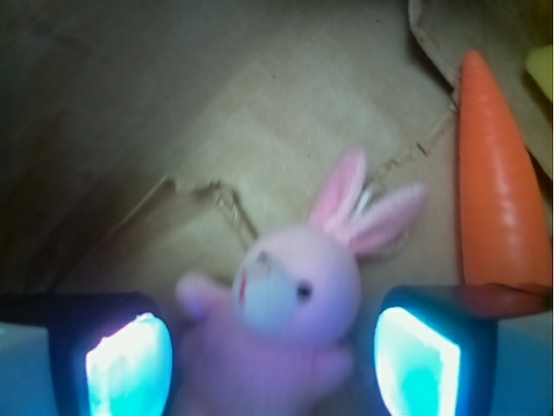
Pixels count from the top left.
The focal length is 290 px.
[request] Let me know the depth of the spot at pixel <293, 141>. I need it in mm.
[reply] About 111 millimeters.
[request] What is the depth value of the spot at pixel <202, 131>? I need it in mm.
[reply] Maybe 113 millimeters.
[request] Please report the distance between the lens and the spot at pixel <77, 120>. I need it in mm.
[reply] Around 92 millimeters.
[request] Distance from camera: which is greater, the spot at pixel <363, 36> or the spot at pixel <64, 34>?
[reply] The farther one is the spot at pixel <363, 36>.
